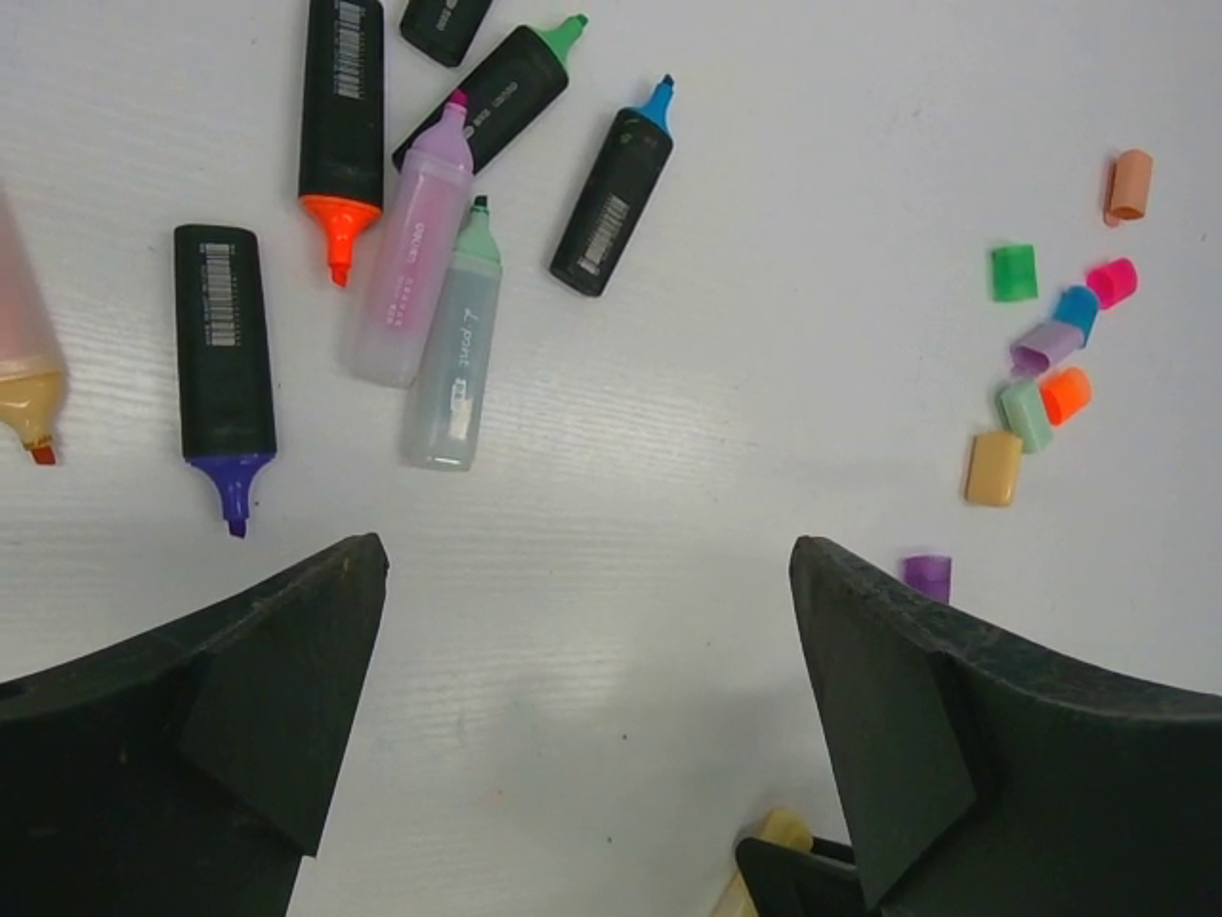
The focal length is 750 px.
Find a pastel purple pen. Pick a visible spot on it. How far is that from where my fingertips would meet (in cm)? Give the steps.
Where the fingertips would meet: at (587, 550), depth ~ 14.9 cm
Pastel purple pen: at (422, 220), depth ~ 25.3 cm
Ahead = object depth - fingertip depth = 25.3 - 14.9 = 10.4 cm
Right of the fingertips ~ -6.0 cm
Down from the fingertips ~ -10.1 cm
Distance = sqrt(ahead**2 + right**2 + down**2) = sqrt(10.4**2 + (-6.0)**2 + (-10.1)**2) = 15.7 cm
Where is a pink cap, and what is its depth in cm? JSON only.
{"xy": [1114, 281], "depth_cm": 46.5}
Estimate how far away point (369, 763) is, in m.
0.27
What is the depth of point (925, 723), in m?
0.09
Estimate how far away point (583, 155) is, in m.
0.30
